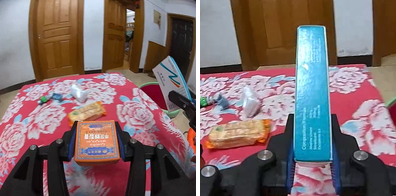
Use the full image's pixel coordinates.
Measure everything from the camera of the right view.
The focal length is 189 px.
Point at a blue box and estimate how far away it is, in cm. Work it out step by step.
Location: (312, 94)
Endpoints: (295, 95), (329, 95)
Apparent size = 329 - 295 = 34 px
Physical size ≈ 1.8 cm
Depth = focal length · physical size / apparent size = 189 · 1.8 / 34 = 10.0 cm
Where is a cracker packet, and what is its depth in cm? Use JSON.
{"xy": [239, 134], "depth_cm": 25.0}
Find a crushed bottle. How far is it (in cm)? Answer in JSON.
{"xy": [211, 99], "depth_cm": 36.8}
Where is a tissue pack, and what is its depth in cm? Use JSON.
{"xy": [250, 101], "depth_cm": 31.7}
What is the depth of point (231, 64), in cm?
189.9
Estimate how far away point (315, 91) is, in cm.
10.1
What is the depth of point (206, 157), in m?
0.226
